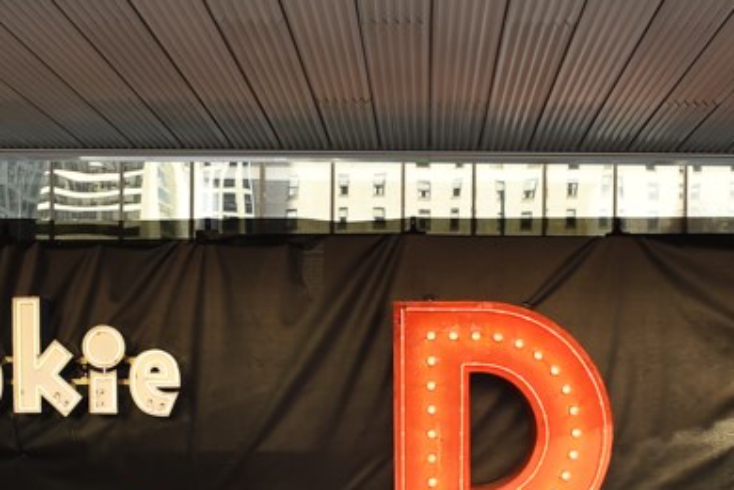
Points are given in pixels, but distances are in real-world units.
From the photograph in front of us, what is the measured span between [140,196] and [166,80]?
2715 millimetres

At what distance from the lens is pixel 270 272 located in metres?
8.86

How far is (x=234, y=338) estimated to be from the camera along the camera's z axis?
8847 millimetres

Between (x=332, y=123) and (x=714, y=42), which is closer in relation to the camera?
(x=714, y=42)

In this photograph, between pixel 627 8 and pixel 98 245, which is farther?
pixel 98 245

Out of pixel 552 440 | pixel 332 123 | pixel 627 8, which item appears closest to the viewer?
pixel 627 8

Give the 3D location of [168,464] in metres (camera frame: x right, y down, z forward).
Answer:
(-1.45, 1.60, 8.77)

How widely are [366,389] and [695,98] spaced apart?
3085 millimetres

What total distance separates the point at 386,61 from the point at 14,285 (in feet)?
11.0

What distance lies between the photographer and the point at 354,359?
8.75 meters

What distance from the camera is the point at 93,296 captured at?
8938 millimetres

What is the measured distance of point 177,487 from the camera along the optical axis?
8757mm

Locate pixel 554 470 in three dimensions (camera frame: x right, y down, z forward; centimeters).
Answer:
(122, 147, 775)

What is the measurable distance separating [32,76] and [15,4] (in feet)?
5.10

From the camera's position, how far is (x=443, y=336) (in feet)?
26.3

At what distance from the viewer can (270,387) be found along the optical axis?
28.8 ft

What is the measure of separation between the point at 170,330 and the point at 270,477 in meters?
1.30

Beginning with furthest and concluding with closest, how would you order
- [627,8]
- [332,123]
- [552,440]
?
[332,123], [552,440], [627,8]

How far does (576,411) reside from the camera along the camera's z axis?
7862 mm

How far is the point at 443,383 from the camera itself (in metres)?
7.95

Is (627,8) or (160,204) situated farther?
(160,204)

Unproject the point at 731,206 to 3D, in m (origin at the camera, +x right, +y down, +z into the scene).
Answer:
(3.20, -0.34, 10.57)

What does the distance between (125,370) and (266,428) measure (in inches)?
44.1
